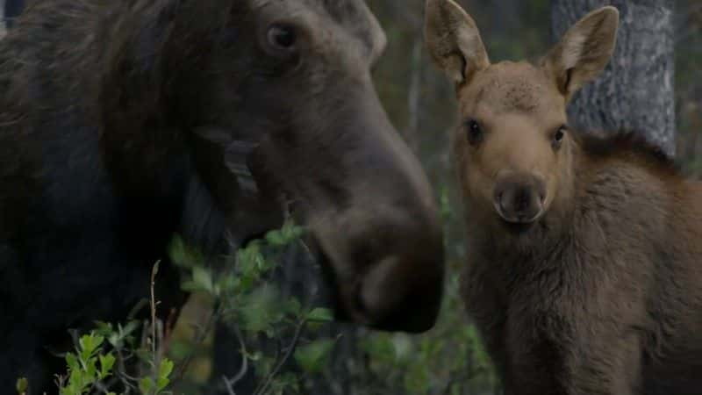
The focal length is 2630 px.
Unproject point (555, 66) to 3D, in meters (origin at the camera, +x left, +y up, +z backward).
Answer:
(-0.90, 0.58, -11.58)

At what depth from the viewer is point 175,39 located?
25.2ft

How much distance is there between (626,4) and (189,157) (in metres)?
5.23

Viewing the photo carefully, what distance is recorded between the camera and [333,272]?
7035 millimetres

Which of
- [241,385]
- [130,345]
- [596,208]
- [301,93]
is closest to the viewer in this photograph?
[301,93]

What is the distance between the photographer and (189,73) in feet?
25.1

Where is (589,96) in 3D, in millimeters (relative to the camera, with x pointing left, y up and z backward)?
(-1191, 507, -13164)

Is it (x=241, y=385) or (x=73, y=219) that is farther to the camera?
(x=241, y=385)

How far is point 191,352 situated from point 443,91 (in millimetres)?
16237

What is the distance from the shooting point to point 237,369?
14562 millimetres

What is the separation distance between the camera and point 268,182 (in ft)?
24.6

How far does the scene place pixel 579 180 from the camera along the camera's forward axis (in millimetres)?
11609

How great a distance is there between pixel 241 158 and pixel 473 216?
408cm

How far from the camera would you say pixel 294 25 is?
7348 mm

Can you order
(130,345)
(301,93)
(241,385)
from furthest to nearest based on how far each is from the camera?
1. (241,385)
2. (130,345)
3. (301,93)

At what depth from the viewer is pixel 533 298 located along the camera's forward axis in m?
11.2

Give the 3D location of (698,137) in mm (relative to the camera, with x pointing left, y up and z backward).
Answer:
(-2436, 421, -18437)

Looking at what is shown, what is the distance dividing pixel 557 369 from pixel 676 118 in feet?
20.0

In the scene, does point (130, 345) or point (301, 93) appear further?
point (130, 345)

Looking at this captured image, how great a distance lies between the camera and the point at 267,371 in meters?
10.5

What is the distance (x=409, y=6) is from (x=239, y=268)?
716 inches

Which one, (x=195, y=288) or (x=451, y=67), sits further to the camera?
(x=451, y=67)

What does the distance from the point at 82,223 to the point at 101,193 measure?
0.36 ft
